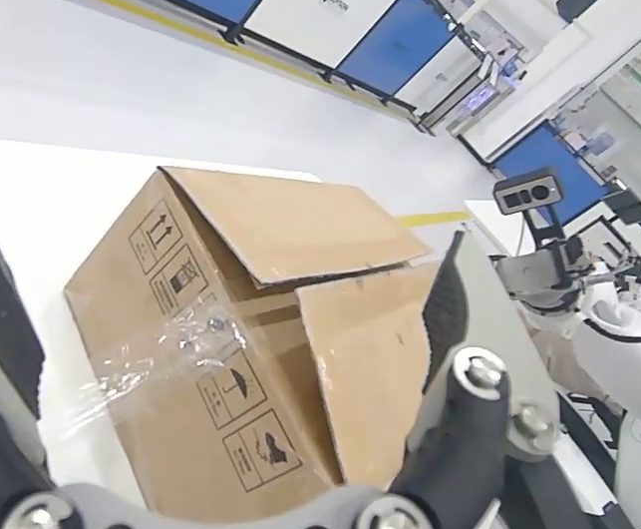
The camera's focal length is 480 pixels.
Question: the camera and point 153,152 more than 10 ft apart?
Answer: no

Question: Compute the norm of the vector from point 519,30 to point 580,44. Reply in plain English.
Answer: The distance of point 519,30 from point 580,44 is about 2.3 ft.

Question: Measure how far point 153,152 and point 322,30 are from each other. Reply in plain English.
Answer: Between point 153,152 and point 322,30, the distance is 8.1 ft.

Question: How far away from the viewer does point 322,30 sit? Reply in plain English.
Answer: Looking through the camera, point 322,30 is about 12.1 ft away.

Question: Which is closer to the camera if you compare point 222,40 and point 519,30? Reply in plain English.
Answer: Depth-wise, of point 222,40 and point 519,30, the nearer is point 222,40.

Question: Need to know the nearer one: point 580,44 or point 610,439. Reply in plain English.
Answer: Comparing how far point 580,44 and point 610,439 are from the camera, the nearer is point 610,439.

